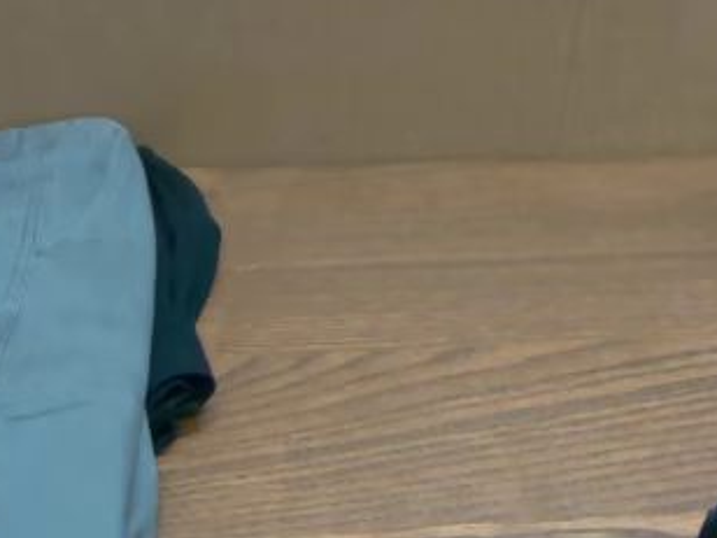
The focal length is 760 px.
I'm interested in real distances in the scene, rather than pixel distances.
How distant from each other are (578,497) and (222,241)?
0.945 feet

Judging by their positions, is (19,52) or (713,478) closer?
(713,478)

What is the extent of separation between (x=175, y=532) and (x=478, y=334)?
196 millimetres

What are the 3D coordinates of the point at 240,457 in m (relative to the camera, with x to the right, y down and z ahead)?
(-0.053, 0.084, 0.340)

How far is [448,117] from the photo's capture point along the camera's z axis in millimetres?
611

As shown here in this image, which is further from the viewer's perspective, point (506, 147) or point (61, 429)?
point (506, 147)

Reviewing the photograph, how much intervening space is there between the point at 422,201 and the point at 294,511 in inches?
11.94

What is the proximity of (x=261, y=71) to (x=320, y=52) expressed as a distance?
0.047 metres

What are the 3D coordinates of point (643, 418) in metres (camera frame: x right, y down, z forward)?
(0.136, 0.071, 0.365)

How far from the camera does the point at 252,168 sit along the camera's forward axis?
616mm

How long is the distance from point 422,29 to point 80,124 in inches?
10.47

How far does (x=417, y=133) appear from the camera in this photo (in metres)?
0.616

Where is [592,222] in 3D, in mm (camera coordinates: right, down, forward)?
(166, -33, 539)

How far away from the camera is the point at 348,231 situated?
52.5 centimetres

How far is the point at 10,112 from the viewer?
579 millimetres

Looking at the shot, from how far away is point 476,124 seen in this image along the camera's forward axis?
617mm

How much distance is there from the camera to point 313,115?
0.600 m

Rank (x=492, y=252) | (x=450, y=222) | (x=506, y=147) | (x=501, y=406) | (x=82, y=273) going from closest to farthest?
1. (x=501, y=406)
2. (x=82, y=273)
3. (x=492, y=252)
4. (x=450, y=222)
5. (x=506, y=147)

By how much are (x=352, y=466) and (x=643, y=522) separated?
12.3 cm

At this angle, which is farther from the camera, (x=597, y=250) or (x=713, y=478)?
(x=597, y=250)

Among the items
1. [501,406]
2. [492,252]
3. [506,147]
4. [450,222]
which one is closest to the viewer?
[501,406]

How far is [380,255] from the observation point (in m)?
0.497

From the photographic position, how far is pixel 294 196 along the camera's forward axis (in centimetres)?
56.9
